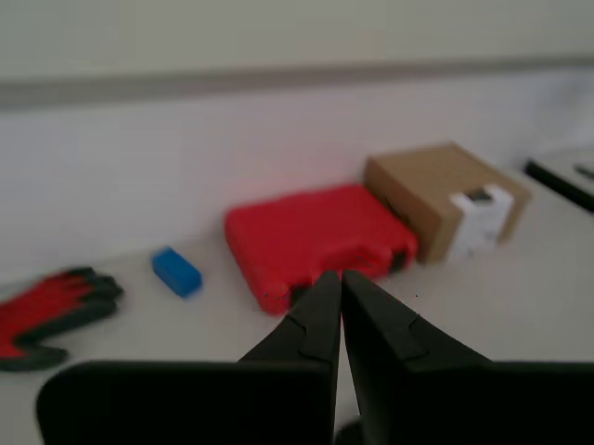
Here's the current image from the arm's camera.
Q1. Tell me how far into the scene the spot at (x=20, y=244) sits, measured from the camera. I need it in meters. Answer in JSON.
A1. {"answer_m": 0.426}

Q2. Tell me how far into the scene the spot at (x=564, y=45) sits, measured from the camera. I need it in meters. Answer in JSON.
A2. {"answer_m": 0.667}

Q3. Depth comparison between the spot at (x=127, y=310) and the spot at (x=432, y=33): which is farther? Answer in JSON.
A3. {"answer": "spot at (x=432, y=33)"}

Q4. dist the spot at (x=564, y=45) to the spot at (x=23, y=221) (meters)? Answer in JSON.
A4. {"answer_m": 0.908}

